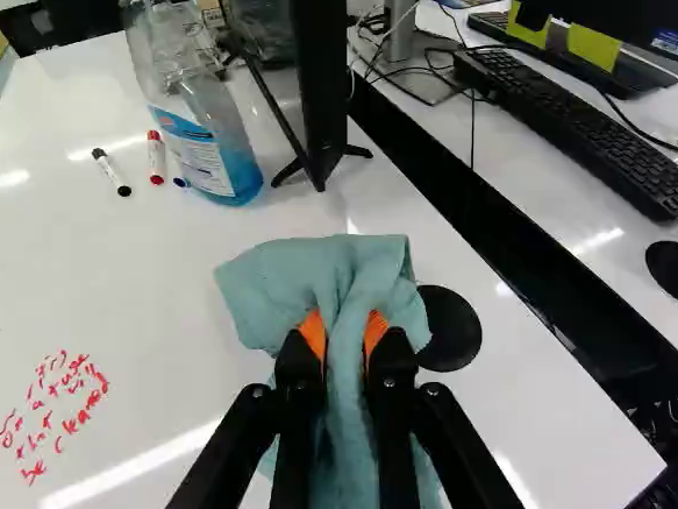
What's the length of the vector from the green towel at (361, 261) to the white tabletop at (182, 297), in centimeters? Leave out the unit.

23.2

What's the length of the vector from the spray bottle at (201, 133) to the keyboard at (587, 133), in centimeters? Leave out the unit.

50.6

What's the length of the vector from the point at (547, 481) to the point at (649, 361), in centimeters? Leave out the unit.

18.7

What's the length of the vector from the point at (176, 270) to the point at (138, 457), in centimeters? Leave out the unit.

18.1

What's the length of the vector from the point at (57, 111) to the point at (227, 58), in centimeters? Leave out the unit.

33.3

